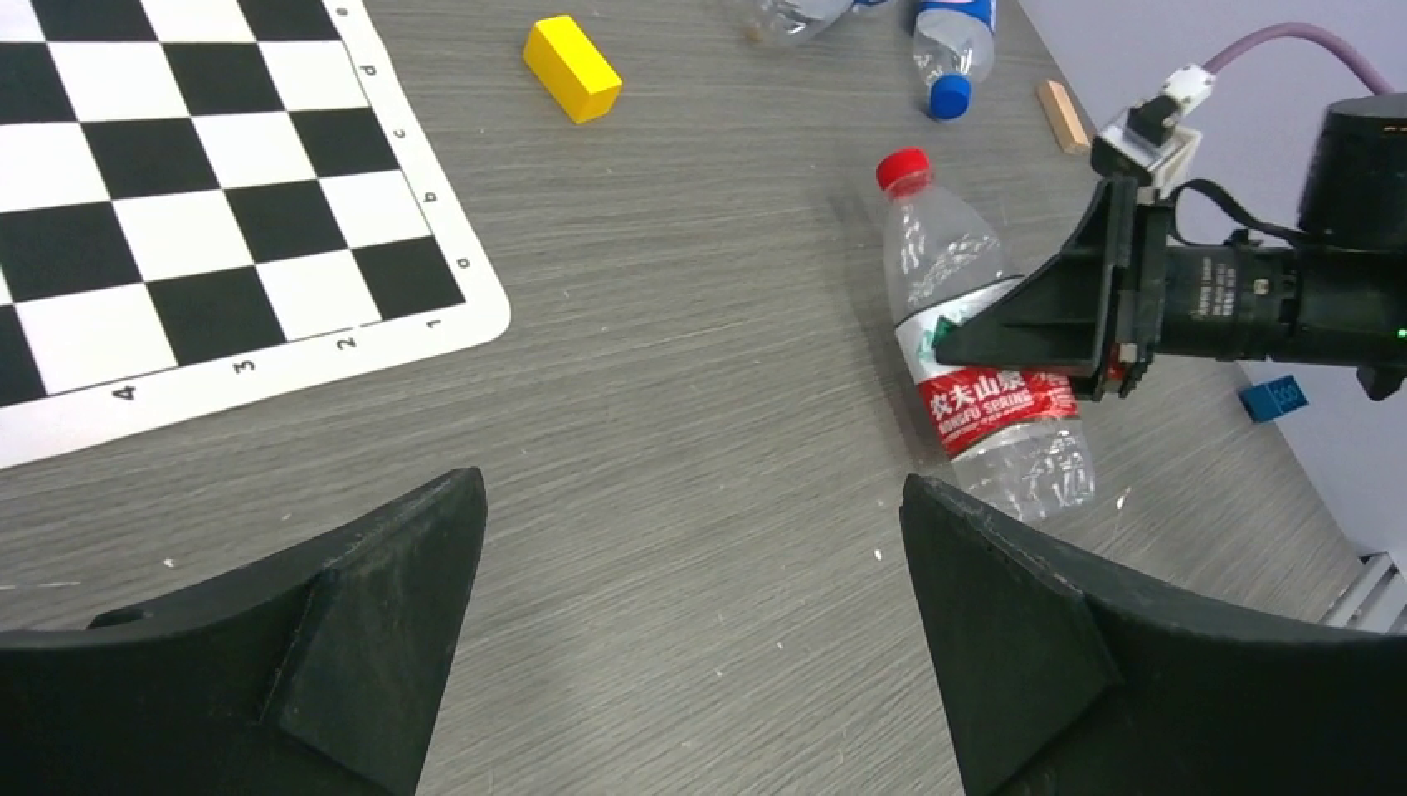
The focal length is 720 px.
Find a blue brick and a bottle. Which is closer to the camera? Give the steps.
Blue brick: pixel (1273, 398), depth: about 62.5 cm
Bottle: pixel (1004, 415), depth: about 38.0 cm
Compare the depths: 38.0 < 62.5
Closer: bottle
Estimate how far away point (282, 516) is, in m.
0.26
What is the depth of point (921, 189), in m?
0.43
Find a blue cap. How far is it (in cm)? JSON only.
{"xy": [949, 98], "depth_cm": 55.7}
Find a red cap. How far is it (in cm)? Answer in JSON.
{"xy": [906, 165], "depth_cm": 44.1}
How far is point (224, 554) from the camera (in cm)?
24.5
